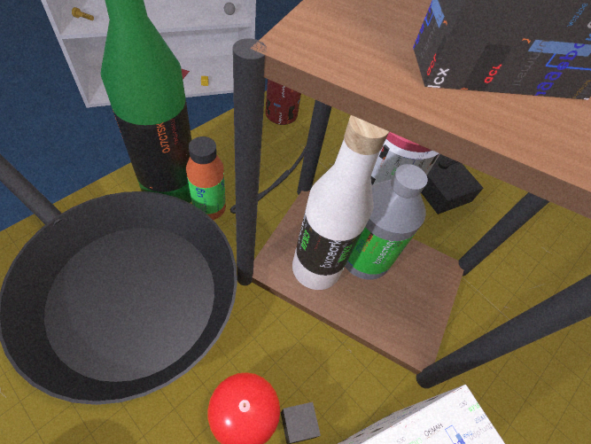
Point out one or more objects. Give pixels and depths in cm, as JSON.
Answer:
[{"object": "bottle", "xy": [338, 207], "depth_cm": 33.0}, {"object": "pan", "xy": [110, 290], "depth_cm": 43.4}]

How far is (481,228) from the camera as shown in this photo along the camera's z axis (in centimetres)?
55.4

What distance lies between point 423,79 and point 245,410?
292 millimetres

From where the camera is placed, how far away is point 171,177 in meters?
0.46

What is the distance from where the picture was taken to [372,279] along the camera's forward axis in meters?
0.47

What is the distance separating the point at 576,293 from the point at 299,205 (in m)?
0.34

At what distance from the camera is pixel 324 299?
450mm

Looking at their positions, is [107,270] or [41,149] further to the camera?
[41,149]

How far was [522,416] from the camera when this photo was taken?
16.50 inches

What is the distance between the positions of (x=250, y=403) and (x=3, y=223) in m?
1.19

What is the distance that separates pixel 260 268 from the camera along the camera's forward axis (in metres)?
0.46

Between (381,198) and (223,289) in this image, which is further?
(223,289)

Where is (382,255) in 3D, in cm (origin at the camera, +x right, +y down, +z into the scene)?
(9.4, 3.7, 42.0)

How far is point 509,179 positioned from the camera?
20.0 centimetres

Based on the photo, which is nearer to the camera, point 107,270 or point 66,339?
point 66,339

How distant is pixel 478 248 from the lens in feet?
1.50

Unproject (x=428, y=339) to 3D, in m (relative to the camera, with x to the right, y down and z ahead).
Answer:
(0.150, 0.133, 0.439)

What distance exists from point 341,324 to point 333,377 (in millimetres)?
57
